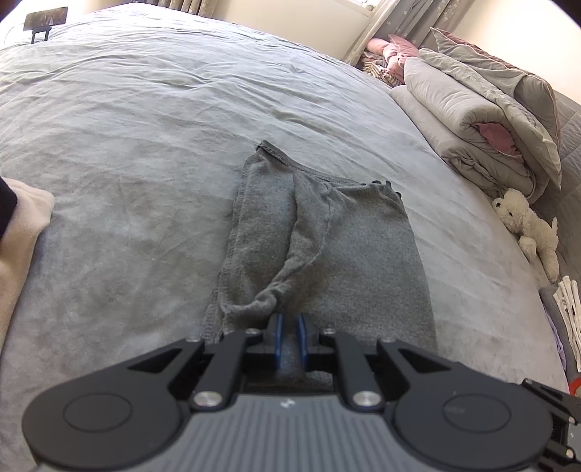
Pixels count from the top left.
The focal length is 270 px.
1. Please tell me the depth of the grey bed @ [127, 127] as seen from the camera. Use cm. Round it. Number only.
23
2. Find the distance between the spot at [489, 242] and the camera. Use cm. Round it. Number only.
45
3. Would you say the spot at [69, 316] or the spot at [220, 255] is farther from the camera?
spot at [220, 255]
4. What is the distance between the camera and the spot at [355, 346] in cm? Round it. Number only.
9
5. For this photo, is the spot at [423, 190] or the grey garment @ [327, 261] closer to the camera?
grey garment @ [327, 261]
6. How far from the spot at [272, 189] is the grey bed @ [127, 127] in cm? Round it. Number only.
18
